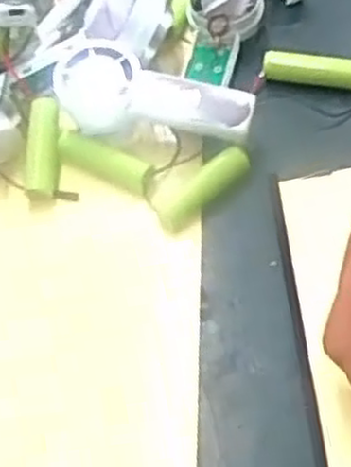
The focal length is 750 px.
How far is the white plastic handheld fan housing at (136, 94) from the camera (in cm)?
36.0
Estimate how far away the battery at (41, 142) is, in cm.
36.7
